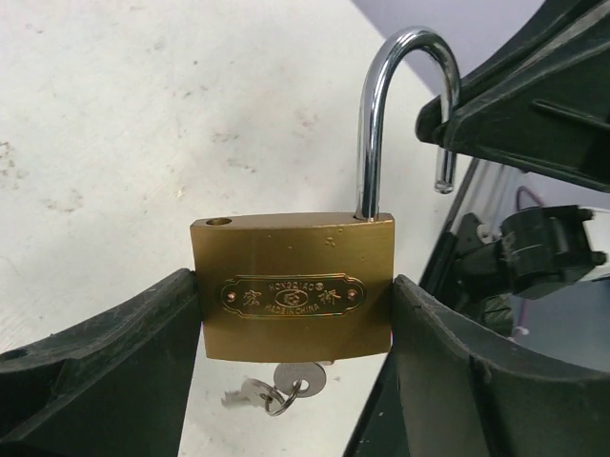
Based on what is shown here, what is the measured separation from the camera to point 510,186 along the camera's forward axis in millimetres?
668

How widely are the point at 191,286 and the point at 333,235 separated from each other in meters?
0.048

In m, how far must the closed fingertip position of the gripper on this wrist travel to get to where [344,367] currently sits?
0.260

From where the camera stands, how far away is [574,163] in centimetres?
17.0

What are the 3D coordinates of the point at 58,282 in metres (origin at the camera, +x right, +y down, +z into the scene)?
(-0.170, 0.037, 0.282)

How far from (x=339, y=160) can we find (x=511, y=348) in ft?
1.338

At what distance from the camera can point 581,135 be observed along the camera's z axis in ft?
0.543

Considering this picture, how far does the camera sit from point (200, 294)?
13.7 cm

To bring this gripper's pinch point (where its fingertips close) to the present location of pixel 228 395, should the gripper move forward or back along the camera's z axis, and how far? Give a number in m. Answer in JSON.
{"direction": "forward", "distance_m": 0.159}

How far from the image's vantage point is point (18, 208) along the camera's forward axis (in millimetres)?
285

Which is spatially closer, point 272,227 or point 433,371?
point 433,371

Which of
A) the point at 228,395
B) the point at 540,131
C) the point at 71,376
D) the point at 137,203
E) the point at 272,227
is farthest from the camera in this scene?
the point at 137,203

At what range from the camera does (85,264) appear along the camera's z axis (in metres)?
0.295

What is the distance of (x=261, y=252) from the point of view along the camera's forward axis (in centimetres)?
13.2

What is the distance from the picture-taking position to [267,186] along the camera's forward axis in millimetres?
407

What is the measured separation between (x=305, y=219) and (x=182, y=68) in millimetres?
329

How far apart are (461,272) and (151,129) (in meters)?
0.374

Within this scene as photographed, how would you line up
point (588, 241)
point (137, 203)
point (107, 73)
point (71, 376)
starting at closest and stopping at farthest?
point (71, 376)
point (137, 203)
point (107, 73)
point (588, 241)

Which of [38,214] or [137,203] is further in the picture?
[137,203]

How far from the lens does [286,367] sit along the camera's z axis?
14.9 cm

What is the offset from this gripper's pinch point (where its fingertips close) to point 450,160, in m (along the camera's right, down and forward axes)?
(0.061, -0.045, 0.011)

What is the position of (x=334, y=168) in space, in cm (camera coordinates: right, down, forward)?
(3.3, -6.8, 46.7)

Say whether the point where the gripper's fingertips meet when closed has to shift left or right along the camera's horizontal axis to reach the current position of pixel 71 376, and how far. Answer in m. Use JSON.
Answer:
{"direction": "left", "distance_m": 0.034}

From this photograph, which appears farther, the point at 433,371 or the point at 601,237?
the point at 601,237

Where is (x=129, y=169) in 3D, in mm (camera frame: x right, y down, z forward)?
(-144, -48, 338)

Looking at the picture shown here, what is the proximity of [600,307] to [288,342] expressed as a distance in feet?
2.505

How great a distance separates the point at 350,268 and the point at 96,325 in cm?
7.5
